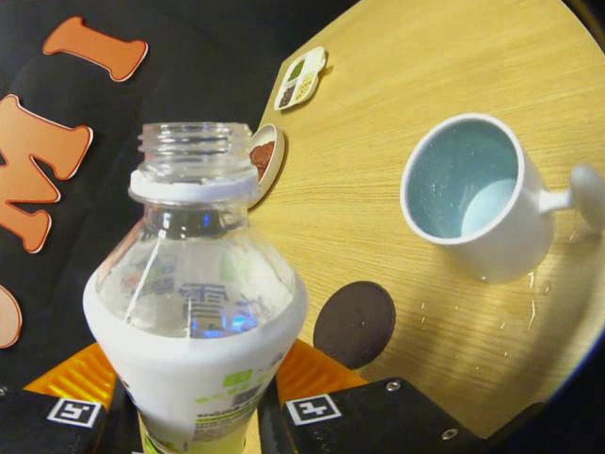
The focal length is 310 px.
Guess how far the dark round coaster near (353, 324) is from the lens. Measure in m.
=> That's 0.313 m.
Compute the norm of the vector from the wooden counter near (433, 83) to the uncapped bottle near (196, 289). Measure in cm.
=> approx 40.9 cm
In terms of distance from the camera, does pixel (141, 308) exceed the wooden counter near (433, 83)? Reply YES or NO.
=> NO
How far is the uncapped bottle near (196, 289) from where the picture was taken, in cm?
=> I'd say 7.1 cm.
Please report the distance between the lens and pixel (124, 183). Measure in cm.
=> 57.4 cm, roughly.
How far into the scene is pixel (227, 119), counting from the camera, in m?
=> It's 0.709 m away.
